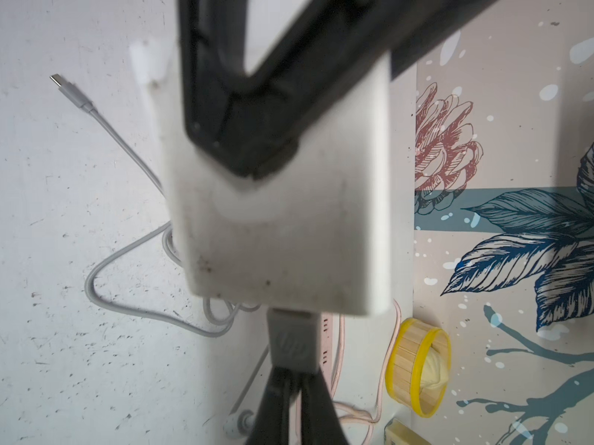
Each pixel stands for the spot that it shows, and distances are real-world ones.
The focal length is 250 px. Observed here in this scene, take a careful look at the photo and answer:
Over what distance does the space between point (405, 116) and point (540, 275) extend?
37.3cm

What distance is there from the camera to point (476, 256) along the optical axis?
1.747ft

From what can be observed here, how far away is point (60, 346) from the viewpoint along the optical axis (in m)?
0.189

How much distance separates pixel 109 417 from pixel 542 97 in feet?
2.379

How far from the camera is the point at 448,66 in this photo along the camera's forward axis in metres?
0.529

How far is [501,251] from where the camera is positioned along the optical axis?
503mm

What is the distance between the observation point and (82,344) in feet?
0.648

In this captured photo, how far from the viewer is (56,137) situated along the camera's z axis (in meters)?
0.180

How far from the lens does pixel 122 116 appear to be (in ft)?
0.671

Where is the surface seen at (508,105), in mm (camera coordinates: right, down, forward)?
(397, -205, 471)

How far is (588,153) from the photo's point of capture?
40.9cm

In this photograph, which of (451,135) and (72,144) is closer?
(72,144)

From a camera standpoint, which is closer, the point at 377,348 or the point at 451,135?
the point at 377,348

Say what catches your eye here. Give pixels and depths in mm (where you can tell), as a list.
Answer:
- grey usb plug (290, 339): 77 mm
- close white charger (282, 231)

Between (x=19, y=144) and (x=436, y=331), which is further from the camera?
(x=436, y=331)

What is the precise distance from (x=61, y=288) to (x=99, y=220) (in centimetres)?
5.3

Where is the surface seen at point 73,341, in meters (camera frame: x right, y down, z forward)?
(-0.175, 0.087, 0.194)

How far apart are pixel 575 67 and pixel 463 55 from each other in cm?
17.3
